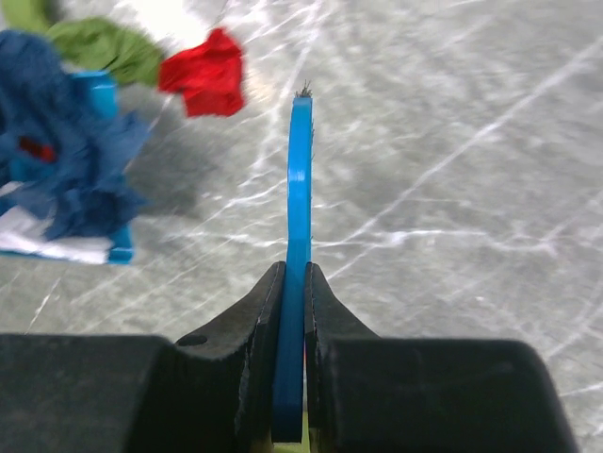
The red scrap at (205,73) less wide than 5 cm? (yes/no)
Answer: no
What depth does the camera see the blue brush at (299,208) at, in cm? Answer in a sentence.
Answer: It's 14.1 cm away.
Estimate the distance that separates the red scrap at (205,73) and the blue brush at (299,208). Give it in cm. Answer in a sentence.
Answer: My estimate is 19.8 cm.
